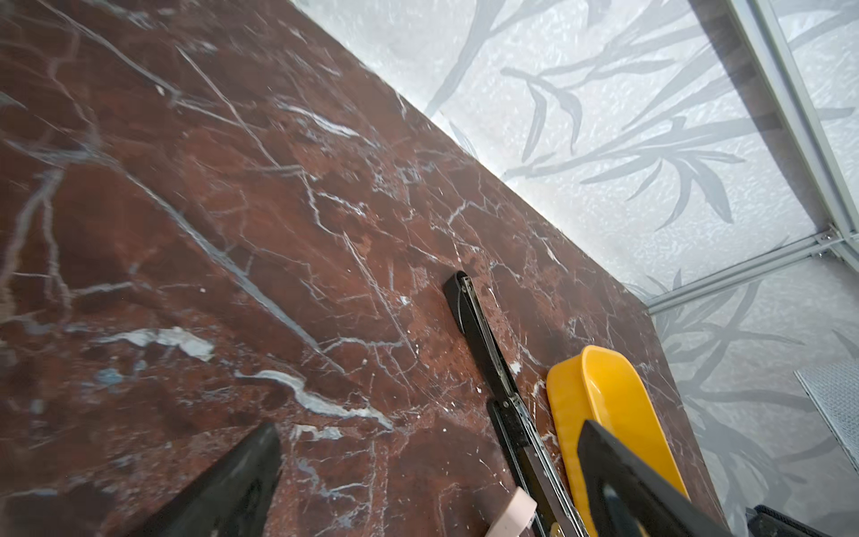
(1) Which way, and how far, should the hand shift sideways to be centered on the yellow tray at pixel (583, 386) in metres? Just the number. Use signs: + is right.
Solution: 0.183
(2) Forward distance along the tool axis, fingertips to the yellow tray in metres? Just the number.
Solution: 0.191
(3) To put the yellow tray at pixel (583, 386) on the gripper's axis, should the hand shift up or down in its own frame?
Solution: down
